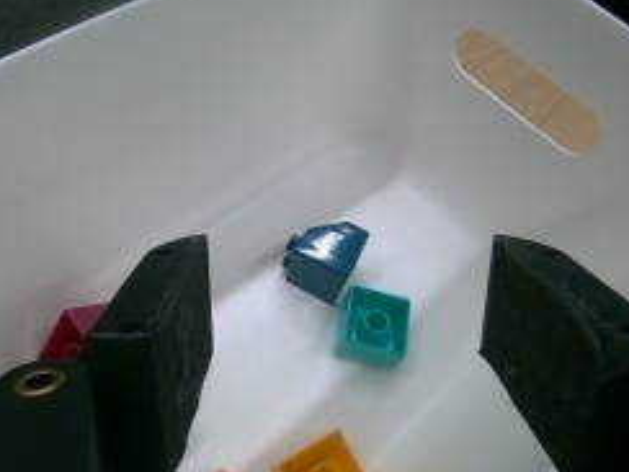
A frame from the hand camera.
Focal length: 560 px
1. Quick one: depth of the surface at (612, 65)? Answer in mm. Leave out the unit.
234
2. Tell me by how much the surface at (421, 9) is farther from the camera than the surface at (1, 230). Answer in mm. Leave out the unit.
81
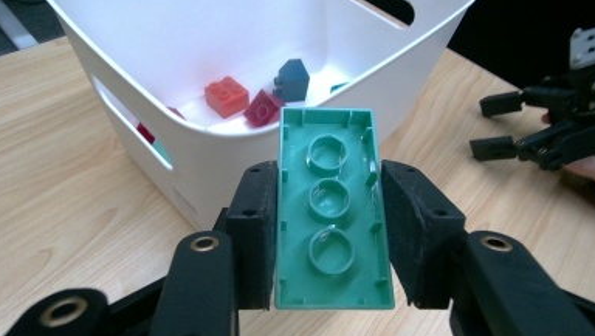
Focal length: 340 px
3. Quick one: depth of the surface at (64, 127)? Answer in mm. Leave out the unit.
307
4. Tell me by how much the surface at (395, 28) is farther from the camera than the surface at (484, 274). Answer in mm. Leave out the unit.
259
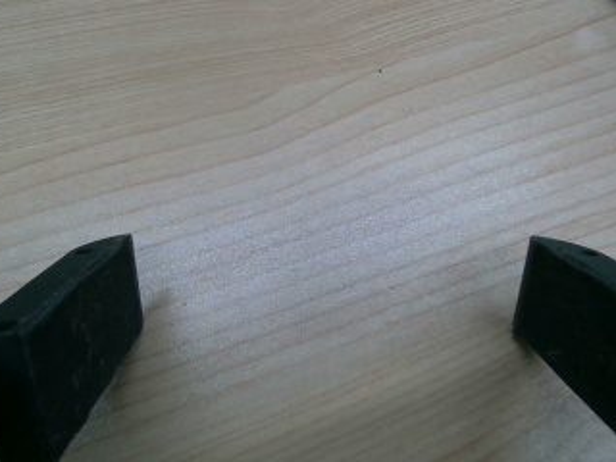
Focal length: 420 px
5. Quick one: depth of the surface at (158, 66)? Answer in mm. Leave out the unit.
135
